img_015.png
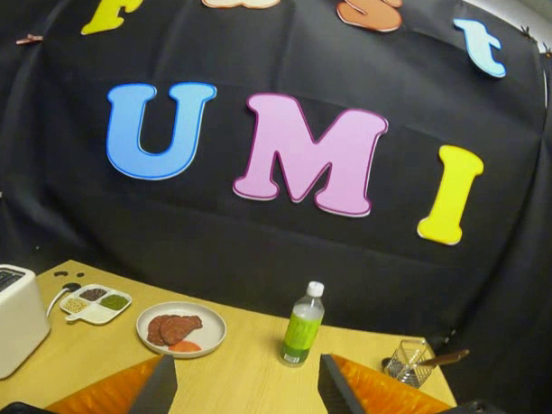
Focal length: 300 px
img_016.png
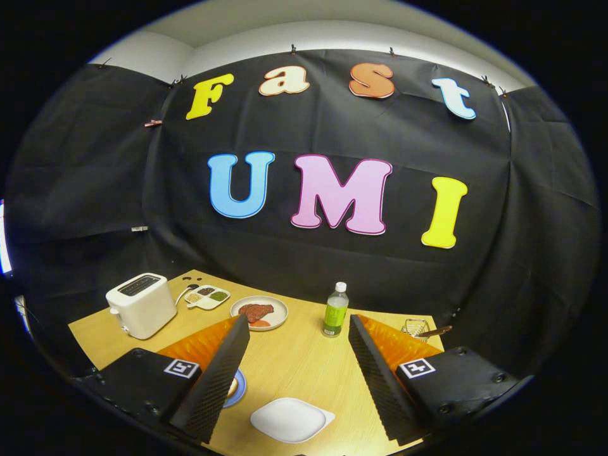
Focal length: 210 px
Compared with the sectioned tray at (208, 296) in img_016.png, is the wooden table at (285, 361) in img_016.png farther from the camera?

No.

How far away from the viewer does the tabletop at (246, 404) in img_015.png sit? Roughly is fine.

39 centimetres.

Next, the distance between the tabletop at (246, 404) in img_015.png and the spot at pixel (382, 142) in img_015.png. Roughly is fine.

72 centimetres.

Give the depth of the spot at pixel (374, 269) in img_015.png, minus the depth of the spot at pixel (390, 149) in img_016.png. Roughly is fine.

11 centimetres.

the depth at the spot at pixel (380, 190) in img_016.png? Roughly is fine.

69 centimetres.

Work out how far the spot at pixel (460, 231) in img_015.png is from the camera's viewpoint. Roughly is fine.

73 centimetres.

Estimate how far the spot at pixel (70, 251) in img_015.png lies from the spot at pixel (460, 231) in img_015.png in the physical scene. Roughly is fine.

126 centimetres.

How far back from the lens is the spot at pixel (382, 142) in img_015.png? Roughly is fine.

70 centimetres.

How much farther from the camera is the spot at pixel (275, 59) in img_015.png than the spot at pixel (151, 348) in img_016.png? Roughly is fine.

31 centimetres.

